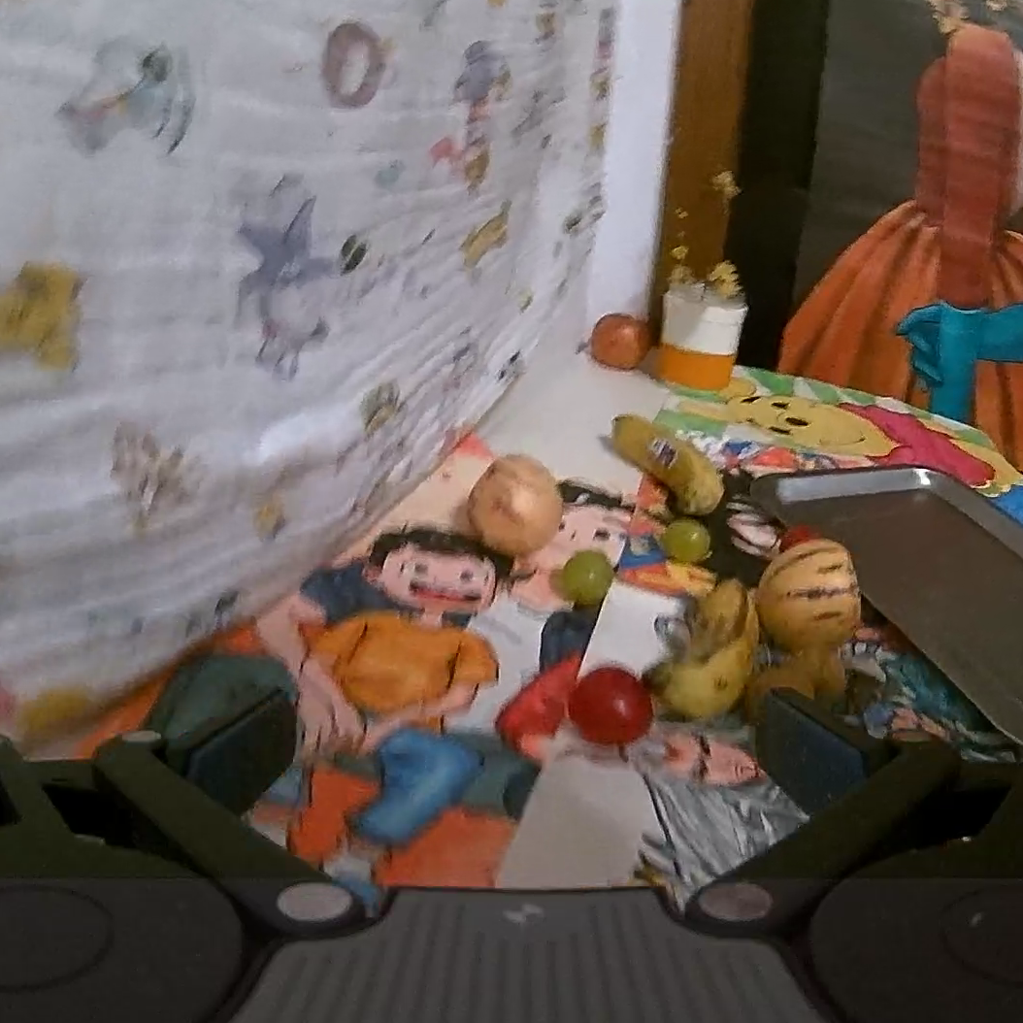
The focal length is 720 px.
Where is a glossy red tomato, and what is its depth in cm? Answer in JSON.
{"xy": [609, 703], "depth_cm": 25.5}
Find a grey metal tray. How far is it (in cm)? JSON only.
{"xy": [975, 594], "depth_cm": 38.7}
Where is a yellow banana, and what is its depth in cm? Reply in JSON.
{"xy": [709, 652], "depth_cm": 27.3}
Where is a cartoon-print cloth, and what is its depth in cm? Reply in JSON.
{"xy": [403, 672], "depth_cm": 28.6}
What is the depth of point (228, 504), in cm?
23.7
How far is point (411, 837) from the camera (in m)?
0.212
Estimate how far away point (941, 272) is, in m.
0.832
